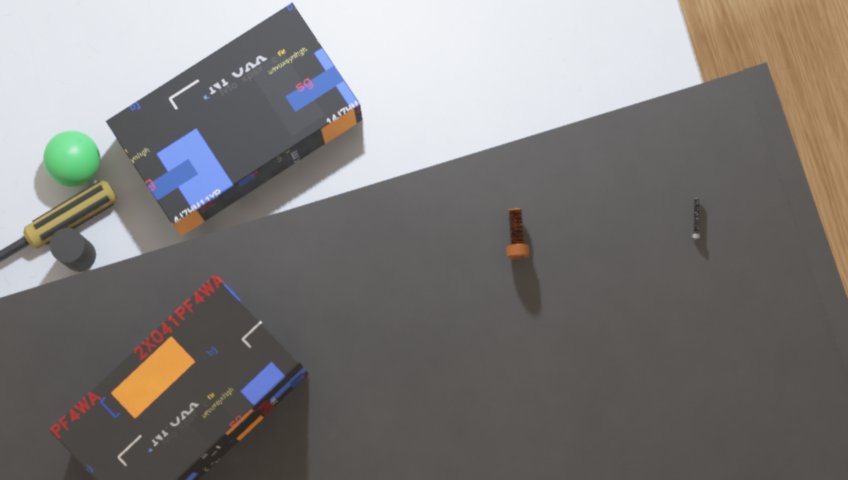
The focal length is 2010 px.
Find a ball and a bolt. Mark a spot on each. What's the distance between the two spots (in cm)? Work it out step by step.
Ball: at (71, 158), depth ~ 149.9 cm
Bolt: at (516, 236), depth ~ 112.1 cm
Difference in the image plane ~ 32.0 cm
Depth difference = 149.9 - 112.1 = 37.8 cm
Straight-line distance = sqrt(difference in the image plane**2 + depth difference**2) = sqrt(32.0**2 + 37.8**2) = 49.5 cm
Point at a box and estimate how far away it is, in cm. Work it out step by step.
Pixel: (236, 119)
Edge pixels: (143, 178), (329, 59)
Apparent size = sqrt((329 - 143)**2 + (178 - 59)**2) = 221 px
Actual size ~ 16.3 cm
Distance = focal length * actual size / apparent size = 2010 * 16.3 / 221 = 148.2 cm
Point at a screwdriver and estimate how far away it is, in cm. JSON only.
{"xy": [64, 217], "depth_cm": 151.5}
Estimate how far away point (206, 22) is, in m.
1.557
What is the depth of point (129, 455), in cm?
103.5
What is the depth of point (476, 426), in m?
1.116
